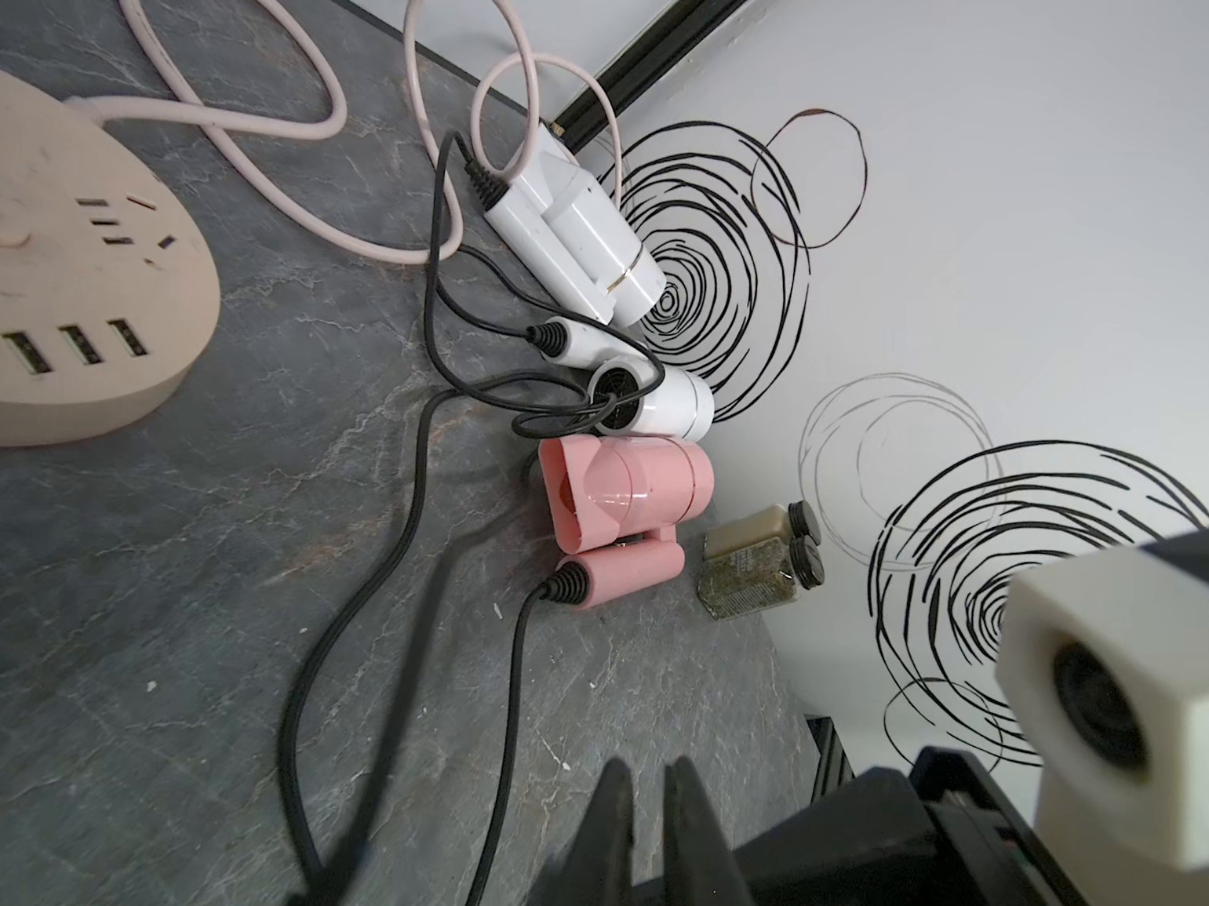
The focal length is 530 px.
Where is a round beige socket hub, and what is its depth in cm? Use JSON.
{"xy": [62, 296], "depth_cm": 15.9}
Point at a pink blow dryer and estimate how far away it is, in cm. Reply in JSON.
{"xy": [621, 485], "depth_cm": 33.6}
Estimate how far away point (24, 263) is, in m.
0.155
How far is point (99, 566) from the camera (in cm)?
16.7
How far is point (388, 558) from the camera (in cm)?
24.5
